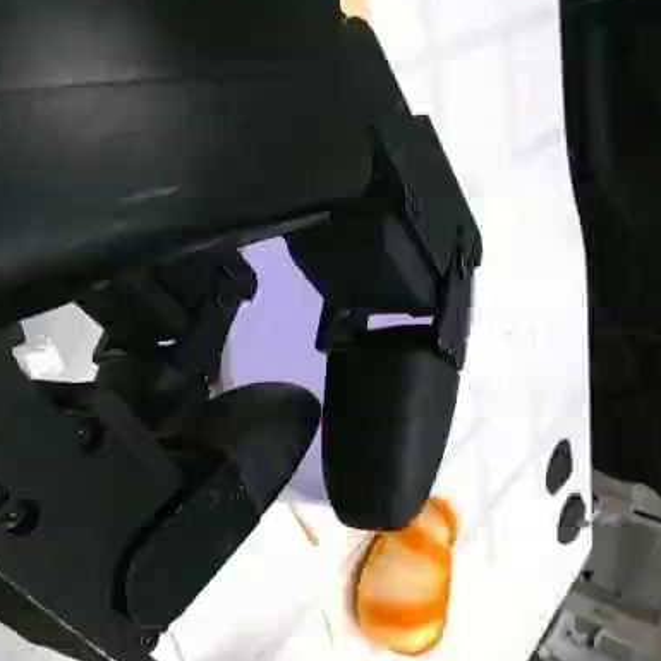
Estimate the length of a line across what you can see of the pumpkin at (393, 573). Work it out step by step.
Actual size ≈ 6.1 cm
Endpoints: (354, 570), (451, 579)
Size in pixels = √((451 - 354)² + (579 - 570)²) = 97 px
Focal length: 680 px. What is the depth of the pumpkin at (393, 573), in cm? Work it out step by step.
Depth = focal length · actual size / size in pixels = 680 · 6.1 / 97 = 42.8 cm
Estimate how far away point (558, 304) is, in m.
0.599
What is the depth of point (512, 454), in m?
0.575
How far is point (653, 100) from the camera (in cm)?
80.9
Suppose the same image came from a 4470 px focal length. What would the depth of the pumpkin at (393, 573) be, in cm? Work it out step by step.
Depth = focal length · actual size / size in pixels = 4470 · 6.1 / 97 = 281.1 cm
